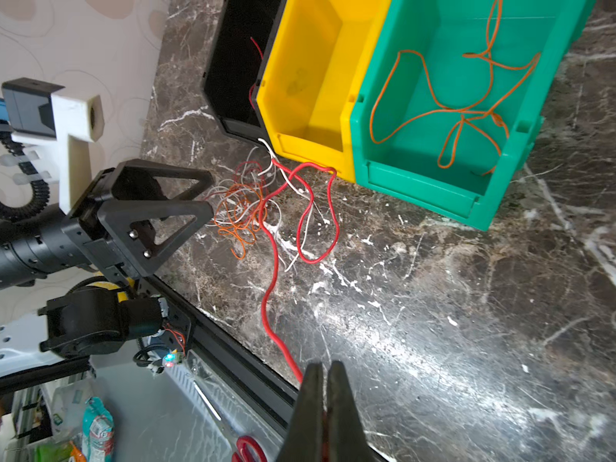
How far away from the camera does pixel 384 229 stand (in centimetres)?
26.7

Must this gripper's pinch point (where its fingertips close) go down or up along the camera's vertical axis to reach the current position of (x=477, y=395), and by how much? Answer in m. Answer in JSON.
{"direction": "down", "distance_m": 0.078}

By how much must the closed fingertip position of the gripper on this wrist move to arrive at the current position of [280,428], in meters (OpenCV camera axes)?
(-0.040, 0.178, 0.230)

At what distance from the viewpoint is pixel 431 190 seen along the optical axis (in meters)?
0.20

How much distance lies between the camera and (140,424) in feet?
1.72

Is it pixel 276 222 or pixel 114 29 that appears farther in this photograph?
pixel 114 29

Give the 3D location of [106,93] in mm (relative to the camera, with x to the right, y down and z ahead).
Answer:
(-451, -289, 612)

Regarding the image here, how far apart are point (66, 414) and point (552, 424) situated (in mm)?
907

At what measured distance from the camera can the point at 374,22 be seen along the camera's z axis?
20.3 centimetres

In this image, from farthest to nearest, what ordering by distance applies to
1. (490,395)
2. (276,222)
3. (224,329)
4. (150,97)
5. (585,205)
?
(150,97), (224,329), (276,222), (490,395), (585,205)

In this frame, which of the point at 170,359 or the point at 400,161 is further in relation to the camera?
the point at 170,359

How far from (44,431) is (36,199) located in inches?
45.99

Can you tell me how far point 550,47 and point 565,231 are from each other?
4.81 inches

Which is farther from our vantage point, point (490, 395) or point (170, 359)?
point (170, 359)

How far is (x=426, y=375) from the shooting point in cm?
23.2

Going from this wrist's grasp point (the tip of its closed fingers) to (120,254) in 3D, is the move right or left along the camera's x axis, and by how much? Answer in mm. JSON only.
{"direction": "left", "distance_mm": 166}

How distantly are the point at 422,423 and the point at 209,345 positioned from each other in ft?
1.06

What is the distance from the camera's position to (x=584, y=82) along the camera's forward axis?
0.594 ft

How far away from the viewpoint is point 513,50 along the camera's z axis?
0.676 ft

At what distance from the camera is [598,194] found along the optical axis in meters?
0.17

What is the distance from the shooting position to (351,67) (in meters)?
0.30

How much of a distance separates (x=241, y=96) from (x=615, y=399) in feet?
1.56

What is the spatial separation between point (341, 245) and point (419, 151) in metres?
0.12

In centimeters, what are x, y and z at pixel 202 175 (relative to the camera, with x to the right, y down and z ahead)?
(-11.7, -5.9, 30.0)

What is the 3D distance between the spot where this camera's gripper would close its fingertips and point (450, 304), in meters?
0.18

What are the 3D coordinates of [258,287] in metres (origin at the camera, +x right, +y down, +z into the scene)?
(-0.067, 0.073, 0.370)

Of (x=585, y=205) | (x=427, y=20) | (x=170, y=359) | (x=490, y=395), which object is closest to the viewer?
(x=585, y=205)
